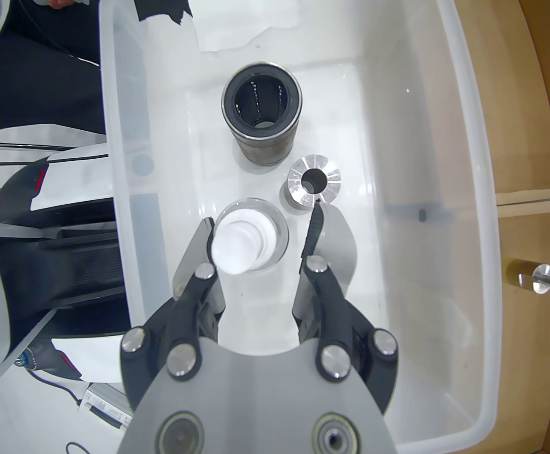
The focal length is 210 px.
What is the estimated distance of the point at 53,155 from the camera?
45.3cm

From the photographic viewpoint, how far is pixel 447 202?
11.3 cm

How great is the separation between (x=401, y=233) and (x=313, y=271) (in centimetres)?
11.8

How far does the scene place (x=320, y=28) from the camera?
0.153 m

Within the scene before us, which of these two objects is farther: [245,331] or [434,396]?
[245,331]

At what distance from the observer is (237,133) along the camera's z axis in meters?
0.130

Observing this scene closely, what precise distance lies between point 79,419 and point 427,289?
1336 millimetres

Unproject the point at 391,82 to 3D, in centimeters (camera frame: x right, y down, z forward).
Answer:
(9.5, -10.4, 15.0)

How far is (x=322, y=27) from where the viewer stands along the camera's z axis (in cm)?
15.2

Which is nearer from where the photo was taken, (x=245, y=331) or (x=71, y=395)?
(x=245, y=331)

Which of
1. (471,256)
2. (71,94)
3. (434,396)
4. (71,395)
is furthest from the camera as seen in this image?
(71,395)

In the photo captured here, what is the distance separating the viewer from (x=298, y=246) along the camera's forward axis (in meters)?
0.199

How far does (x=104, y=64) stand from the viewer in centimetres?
10.9

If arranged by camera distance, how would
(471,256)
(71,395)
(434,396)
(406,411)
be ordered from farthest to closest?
(71,395) → (406,411) → (434,396) → (471,256)

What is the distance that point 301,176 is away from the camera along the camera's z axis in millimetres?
148

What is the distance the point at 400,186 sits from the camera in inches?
6.25

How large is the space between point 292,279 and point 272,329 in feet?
0.176

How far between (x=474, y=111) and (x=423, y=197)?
0.184 ft

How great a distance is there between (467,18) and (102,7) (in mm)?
326

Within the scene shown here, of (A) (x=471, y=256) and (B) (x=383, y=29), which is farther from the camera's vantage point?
(B) (x=383, y=29)

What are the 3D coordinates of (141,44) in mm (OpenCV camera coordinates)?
(-89, -122, 136)

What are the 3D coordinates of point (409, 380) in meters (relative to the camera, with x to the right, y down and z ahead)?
(0.125, 0.144, 0.168)

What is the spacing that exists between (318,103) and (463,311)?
197 mm
